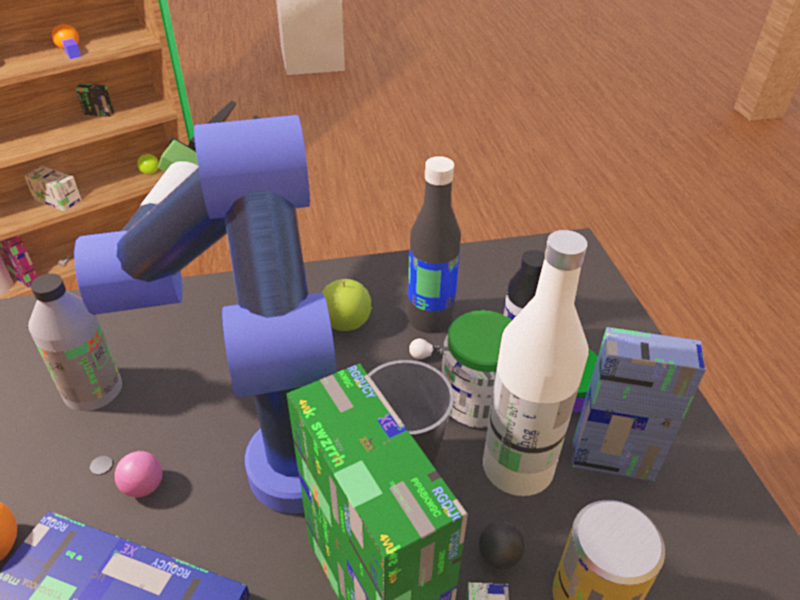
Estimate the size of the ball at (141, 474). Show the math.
Real span: about 4.3 cm
Endpoints: (115, 474), (161, 474)
Span in pixels = 161 - 115 = 46 px
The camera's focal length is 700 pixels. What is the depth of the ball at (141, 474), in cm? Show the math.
Distance from the camera = focal length * real span / span in pixels = 700 * 4.3 / 46 = 65.4 cm
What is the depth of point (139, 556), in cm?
64.5
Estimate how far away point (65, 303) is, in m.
0.717
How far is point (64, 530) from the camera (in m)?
0.663
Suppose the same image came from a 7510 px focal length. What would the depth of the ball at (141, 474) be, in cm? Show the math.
Distance from the camera = focal length * real span / span in pixels = 7510 * 4.3 / 46 = 702.0 cm
